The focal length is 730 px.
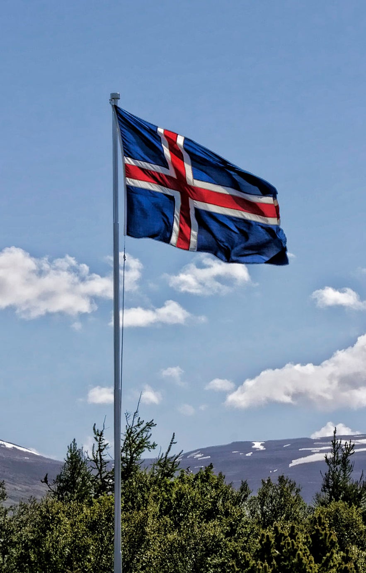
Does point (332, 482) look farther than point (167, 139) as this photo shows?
Yes

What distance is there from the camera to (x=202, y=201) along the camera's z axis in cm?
2027

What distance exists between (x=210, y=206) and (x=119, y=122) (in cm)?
351

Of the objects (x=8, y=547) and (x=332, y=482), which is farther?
(x=332, y=482)

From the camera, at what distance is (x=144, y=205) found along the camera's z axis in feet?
61.0

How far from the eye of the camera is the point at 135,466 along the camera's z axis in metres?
60.6

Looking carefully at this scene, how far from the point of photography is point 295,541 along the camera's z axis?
121 feet

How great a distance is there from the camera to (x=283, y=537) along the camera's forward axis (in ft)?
122

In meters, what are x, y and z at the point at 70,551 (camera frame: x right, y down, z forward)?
(-6.08, 14.27, 39.19)

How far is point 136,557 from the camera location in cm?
3688

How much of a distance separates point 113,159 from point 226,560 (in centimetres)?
2936

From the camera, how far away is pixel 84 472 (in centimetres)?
6359

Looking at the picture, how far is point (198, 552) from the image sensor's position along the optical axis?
130ft

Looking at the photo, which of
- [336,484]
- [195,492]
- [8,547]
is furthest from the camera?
[336,484]

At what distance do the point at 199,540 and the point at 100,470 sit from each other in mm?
22818

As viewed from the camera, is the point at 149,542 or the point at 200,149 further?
the point at 149,542

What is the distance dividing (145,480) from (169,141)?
38623 mm

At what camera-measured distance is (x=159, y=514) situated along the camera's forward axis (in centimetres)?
4844

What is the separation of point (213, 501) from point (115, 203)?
38.7m

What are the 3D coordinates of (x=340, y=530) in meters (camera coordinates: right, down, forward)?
(11.44, 17.68, 52.66)

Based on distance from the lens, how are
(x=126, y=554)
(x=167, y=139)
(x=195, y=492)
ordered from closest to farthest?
(x=167, y=139)
(x=126, y=554)
(x=195, y=492)

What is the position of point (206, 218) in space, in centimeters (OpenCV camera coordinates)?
(64, -188, 2020)

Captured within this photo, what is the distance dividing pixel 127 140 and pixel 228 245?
413cm
